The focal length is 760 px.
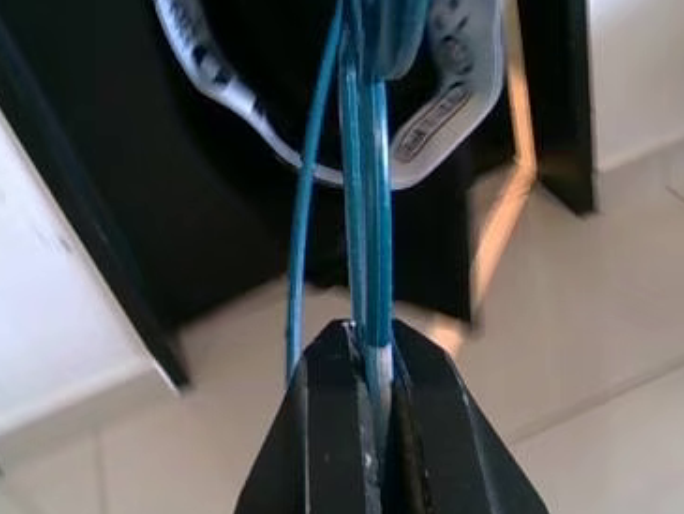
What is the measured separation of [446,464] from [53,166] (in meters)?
0.988

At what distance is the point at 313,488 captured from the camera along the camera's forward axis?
0.070 meters

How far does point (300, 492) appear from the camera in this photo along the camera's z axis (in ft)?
0.228

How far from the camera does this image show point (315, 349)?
0.087 meters

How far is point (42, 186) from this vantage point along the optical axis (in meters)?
0.985

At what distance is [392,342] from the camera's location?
0.090m

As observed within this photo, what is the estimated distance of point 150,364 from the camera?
1.185 metres

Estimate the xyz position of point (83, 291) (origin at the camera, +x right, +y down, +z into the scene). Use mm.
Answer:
(-379, 50, 1091)

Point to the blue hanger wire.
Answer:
(366, 276)

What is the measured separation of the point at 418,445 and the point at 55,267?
41.81 inches

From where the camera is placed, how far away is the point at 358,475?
0.072 meters

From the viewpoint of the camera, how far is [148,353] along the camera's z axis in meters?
1.178

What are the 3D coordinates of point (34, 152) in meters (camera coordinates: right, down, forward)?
(-0.396, -0.134, 0.955)
